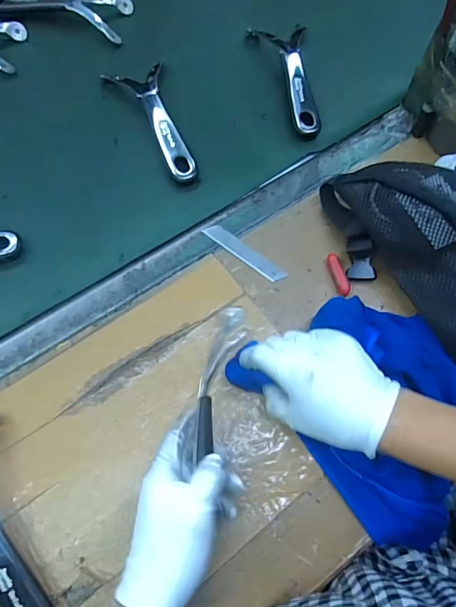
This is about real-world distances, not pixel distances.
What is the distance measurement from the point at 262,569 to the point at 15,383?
0.921 feet

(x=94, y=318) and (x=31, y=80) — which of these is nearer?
(x=94, y=318)

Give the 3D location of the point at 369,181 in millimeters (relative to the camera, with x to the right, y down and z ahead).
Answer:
(148, -127, 441)

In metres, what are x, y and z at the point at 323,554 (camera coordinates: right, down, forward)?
(0.083, 0.216, 0.365)

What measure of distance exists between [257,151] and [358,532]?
0.426 m

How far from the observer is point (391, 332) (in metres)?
0.419

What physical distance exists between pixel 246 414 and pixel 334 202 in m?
0.249

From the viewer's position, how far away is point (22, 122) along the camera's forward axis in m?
0.538

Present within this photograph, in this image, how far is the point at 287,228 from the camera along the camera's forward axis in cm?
48.7

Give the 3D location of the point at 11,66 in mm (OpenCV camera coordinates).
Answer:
(-286, -313, 560)

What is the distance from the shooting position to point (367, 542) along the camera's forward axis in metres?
0.369

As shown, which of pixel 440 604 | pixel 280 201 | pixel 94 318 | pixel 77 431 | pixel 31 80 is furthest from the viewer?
pixel 31 80

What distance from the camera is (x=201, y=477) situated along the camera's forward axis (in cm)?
31.4

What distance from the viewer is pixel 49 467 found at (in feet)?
1.257

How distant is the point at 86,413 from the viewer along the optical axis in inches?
15.77

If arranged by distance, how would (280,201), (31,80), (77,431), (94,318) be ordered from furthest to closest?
1. (31,80)
2. (280,201)
3. (94,318)
4. (77,431)

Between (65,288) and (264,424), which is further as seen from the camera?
(65,288)

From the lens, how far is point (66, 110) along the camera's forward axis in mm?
543

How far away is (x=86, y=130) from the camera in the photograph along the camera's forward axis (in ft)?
1.742

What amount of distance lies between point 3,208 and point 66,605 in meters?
0.400

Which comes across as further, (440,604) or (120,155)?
(120,155)

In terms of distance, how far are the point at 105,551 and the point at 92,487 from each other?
52 mm

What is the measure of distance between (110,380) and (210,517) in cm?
16.7
